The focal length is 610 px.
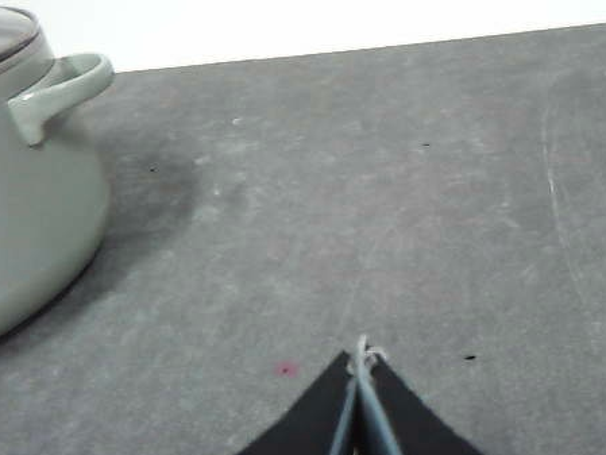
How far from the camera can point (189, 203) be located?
0.453 m

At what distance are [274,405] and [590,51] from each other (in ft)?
1.743

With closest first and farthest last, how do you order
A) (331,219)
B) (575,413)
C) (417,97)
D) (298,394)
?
(575,413) < (298,394) < (331,219) < (417,97)

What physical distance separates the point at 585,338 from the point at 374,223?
0.155 meters

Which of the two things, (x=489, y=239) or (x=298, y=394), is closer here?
(x=298, y=394)

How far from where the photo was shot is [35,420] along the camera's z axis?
291 millimetres

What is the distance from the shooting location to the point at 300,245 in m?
0.384

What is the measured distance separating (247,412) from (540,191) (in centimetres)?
24.7

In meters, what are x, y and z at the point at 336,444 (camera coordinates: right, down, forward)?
(0.005, 0.033, 0.092)

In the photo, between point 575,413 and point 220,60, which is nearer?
point 575,413

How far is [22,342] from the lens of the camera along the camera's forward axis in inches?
13.46

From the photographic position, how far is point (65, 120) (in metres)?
0.346

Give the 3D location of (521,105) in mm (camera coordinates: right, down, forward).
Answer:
(192, -107, 524)

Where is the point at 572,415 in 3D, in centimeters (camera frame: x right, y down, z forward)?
(11.2, 7.8, 24.3)

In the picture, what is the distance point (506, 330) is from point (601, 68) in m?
0.396

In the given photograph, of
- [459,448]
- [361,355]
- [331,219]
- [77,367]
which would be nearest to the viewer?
[459,448]

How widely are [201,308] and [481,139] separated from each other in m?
0.265

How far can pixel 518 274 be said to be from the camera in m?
0.326

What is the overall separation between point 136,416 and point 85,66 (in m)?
0.196

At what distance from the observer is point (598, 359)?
266mm

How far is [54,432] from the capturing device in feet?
0.929

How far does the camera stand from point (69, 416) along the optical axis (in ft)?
0.952

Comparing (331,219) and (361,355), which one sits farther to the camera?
(331,219)
